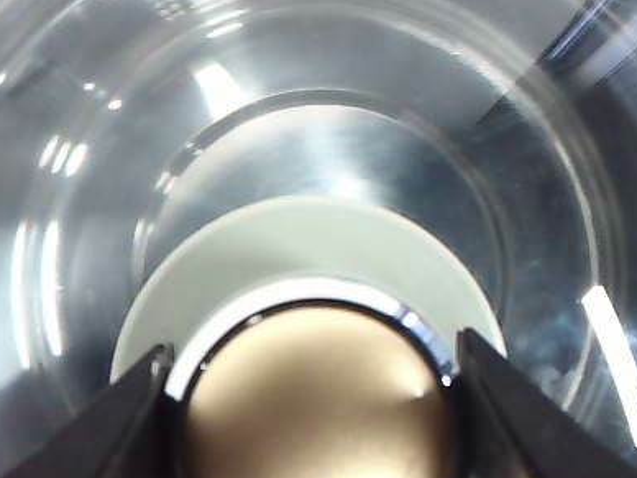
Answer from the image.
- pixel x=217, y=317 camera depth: 11.1 centimetres
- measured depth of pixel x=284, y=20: 23.7 centimetres
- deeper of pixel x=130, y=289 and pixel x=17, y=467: pixel x=130, y=289
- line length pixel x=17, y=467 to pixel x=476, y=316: 9.4 centimetres
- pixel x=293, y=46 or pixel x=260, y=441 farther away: pixel x=293, y=46
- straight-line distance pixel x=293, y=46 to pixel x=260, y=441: 16.9 centimetres
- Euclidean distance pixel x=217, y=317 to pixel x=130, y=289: 16.5 centimetres
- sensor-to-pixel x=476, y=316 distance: 15.3 centimetres
